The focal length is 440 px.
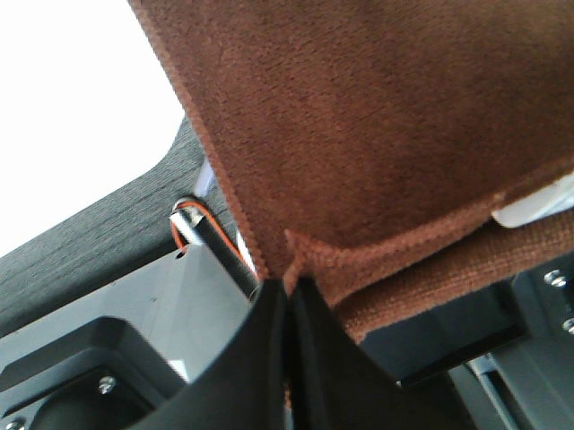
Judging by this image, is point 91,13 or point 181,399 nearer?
point 181,399

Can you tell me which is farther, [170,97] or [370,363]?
[170,97]

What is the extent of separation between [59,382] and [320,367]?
0.23 meters

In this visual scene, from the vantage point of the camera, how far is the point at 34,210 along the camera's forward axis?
0.26 meters

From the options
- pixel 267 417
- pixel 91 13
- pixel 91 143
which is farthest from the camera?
pixel 91 143

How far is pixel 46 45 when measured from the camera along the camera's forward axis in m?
0.22

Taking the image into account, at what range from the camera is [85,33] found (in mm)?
215

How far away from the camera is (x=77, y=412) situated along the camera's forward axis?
0.25 m

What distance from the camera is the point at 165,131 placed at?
0.24m

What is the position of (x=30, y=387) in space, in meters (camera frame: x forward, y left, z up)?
(0.246, 0.140, -0.106)

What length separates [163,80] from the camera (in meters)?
0.23

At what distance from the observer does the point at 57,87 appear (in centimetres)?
22.5

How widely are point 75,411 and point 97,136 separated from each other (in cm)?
15.4

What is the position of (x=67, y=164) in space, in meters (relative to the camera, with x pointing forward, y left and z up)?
(0.244, 0.119, 0.017)

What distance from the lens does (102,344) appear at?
0.24 m

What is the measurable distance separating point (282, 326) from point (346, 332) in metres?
0.01

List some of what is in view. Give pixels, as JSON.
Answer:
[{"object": "towel", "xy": [386, 117]}]
